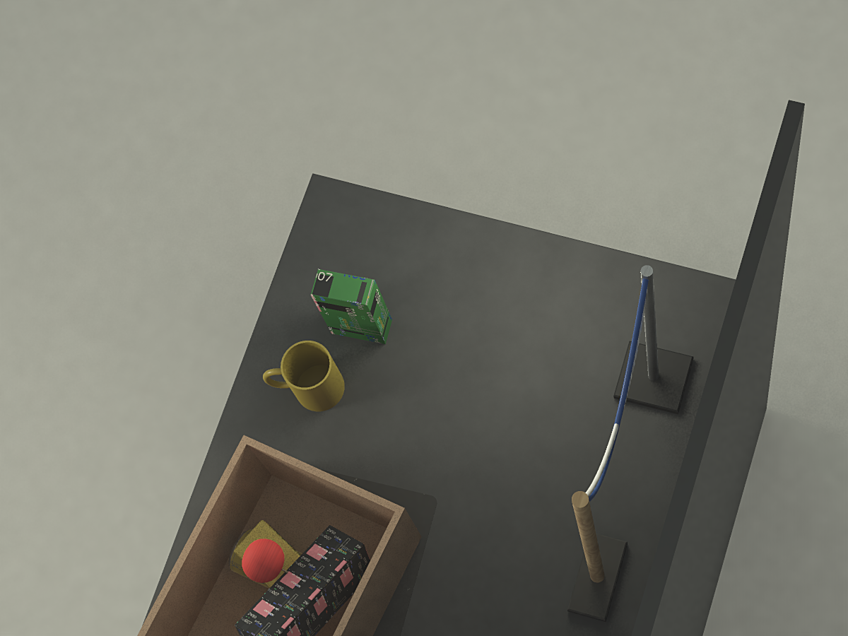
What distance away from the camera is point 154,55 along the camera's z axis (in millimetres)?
3757

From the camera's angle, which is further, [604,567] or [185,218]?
[185,218]

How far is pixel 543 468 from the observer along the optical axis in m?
2.69

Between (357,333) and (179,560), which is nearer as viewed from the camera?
(179,560)

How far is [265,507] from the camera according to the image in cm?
272.0

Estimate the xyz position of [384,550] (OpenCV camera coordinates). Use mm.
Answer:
(-54, 322, 2506)

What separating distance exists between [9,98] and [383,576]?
1.67 metres

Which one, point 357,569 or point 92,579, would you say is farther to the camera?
point 92,579

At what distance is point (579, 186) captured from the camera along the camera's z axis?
3521mm

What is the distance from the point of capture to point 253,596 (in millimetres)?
2674

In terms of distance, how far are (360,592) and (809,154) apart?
1.47 meters

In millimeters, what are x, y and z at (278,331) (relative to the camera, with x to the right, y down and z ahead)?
(-227, 21, 2821)

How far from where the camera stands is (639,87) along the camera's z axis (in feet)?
11.74

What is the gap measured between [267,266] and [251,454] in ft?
3.23

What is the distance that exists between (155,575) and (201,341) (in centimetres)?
46.4

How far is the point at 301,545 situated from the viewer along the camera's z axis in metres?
2.69

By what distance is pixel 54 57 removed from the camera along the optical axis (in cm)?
378.9
